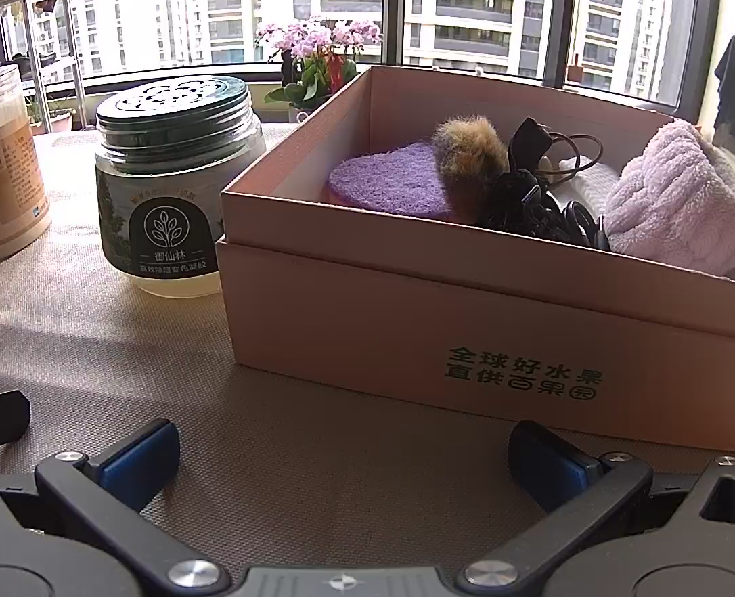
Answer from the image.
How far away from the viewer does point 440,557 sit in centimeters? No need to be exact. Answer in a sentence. It's roughly 13 centimeters from the lens.
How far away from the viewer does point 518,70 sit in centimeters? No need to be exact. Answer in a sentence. It's roughly 193 centimeters from the lens.
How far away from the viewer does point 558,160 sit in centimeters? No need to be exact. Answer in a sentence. It's roughly 28 centimeters from the lens.
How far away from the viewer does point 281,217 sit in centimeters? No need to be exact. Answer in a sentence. It's roughly 14 centimeters from the lens.
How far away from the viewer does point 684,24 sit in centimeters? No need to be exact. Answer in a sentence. It's roughly 164 centimeters from the lens.
